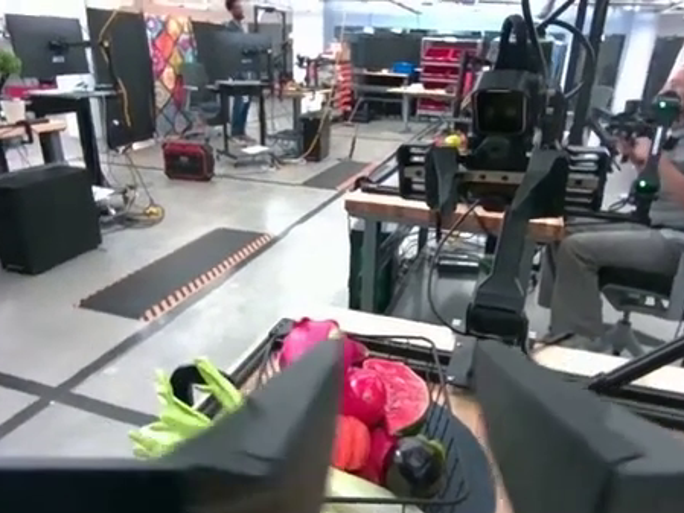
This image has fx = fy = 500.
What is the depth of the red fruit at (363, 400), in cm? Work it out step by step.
Physical size ≈ 5.6 cm
Opposite edges: (362, 420), (367, 370)
Size in the image = √((367 - 362)² + (420 - 370)²) = 50 px
Depth = focal length × physical size / size in the image = 500 × 5.6 / 50 = 56.0 cm
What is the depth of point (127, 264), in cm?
327.6
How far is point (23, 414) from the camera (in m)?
1.909
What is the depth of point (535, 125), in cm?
44.0
